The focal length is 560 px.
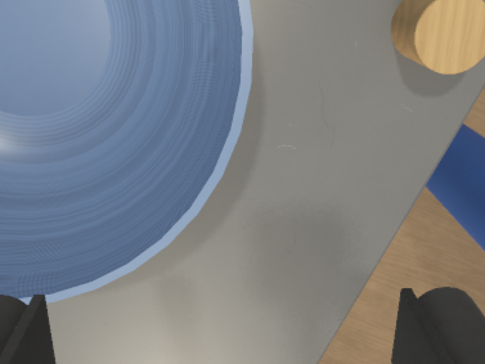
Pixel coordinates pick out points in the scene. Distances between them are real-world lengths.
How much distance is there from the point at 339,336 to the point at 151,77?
1.061 m

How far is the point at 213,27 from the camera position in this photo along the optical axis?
17.8 centimetres

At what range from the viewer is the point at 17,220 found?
0.678 ft

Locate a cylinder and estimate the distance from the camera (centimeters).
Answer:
[443, 30], 18.4 centimeters

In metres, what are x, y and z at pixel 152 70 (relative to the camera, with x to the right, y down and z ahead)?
(-0.033, -0.041, 0.205)

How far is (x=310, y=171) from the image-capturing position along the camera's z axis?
232mm

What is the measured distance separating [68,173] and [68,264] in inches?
1.57

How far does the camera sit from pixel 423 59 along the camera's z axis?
18.7 cm

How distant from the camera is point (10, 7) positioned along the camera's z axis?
202mm

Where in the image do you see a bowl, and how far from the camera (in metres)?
(70, 108), 0.215 metres

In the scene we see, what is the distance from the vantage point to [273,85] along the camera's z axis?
0.717 feet

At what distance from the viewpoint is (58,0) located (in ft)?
0.660

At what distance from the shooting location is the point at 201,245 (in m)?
0.242

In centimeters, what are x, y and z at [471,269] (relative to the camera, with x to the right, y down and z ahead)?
(46.3, 17.7, 112.5)
